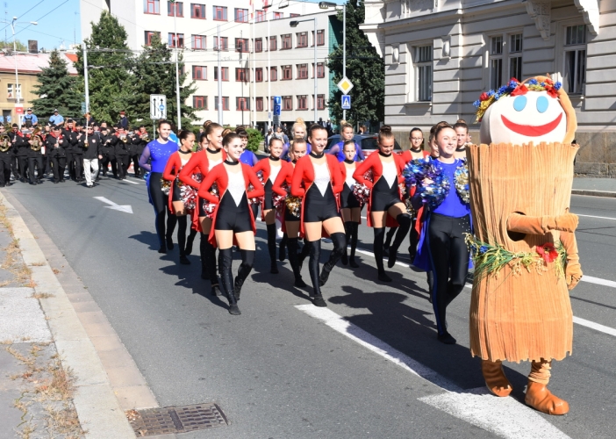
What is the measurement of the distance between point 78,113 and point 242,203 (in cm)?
6476

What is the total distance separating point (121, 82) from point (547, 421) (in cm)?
7329

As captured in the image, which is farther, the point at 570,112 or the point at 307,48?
the point at 307,48

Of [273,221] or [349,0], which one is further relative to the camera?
[349,0]

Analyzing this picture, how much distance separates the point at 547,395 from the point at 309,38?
7574 centimetres

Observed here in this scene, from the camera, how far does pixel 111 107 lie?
225ft

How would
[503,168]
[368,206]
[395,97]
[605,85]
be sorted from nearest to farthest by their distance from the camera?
[503,168] → [368,206] → [605,85] → [395,97]

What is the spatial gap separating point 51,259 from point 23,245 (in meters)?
0.88

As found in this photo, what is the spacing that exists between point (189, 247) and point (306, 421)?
6.49 m

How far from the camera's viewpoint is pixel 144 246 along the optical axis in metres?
12.5

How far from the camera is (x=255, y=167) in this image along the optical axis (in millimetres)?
10180

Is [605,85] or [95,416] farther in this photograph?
[605,85]

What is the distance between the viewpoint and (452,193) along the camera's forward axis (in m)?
6.66

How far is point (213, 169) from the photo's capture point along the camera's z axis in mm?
7918

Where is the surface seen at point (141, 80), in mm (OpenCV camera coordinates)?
(-13971, -11685, 65750)

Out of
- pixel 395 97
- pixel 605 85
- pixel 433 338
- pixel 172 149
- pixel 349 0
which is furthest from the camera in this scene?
pixel 349 0

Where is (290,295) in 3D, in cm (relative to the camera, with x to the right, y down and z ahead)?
(-19, 84, 871)

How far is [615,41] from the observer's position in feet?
76.0

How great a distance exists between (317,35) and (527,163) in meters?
75.1

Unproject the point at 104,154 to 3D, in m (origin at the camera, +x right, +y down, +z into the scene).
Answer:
(-7.48, -2.37, 28.80)

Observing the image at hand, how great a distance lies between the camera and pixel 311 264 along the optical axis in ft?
27.0

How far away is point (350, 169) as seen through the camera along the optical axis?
1066cm

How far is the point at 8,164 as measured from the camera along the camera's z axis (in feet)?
82.6
